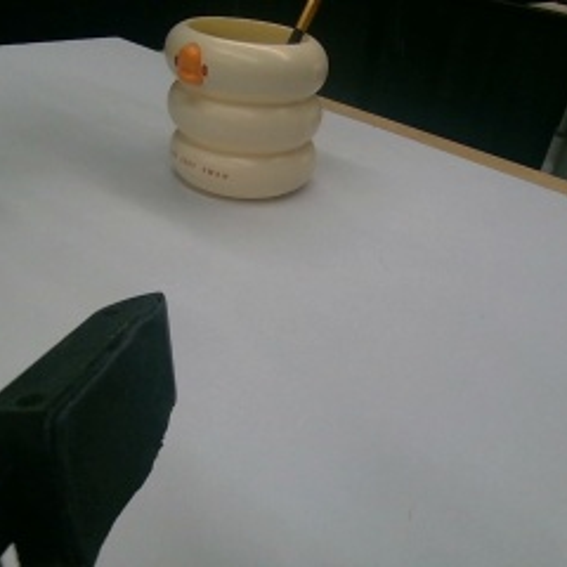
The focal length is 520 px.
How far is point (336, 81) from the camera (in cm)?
167.7
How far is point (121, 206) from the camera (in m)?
0.32
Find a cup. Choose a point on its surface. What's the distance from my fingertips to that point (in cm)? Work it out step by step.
Where the fingertips would meet: at (382, 313), depth ≈ 11.2 cm
Cup: at (249, 76), depth ≈ 29.6 cm
Ahead = object depth − fingertip depth = 29.6 − 11.2 = 18.4 cm
Right of the fingertips ≈ -6.2 cm
Down from the fingertips ≈ -12.6 cm
Total distance = √(ahead² + right² + down²) = √(18.4² + (-6.2)² + (-12.6)²) = 23.1 cm
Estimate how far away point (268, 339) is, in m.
0.24
